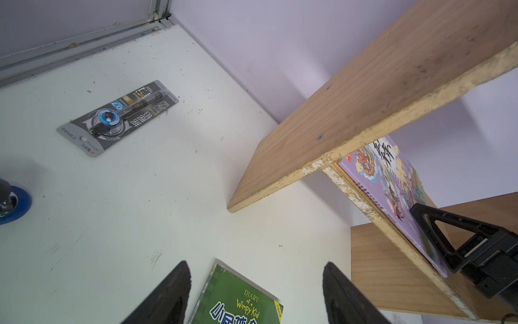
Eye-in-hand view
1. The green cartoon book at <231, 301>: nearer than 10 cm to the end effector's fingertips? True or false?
False
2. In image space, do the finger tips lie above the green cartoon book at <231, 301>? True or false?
True.
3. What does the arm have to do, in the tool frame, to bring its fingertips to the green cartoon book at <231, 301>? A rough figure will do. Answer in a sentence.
Move 4 cm left, 21 cm down and 10 cm forward.
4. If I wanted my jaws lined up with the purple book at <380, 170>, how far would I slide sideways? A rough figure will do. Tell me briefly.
Close to 18 cm right.
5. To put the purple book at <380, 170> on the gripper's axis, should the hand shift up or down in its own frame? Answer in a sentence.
For pointing at the purple book at <380, 170>, the required vertical shift in gripper coordinates is down.
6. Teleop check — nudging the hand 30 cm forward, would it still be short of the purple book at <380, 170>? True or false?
False
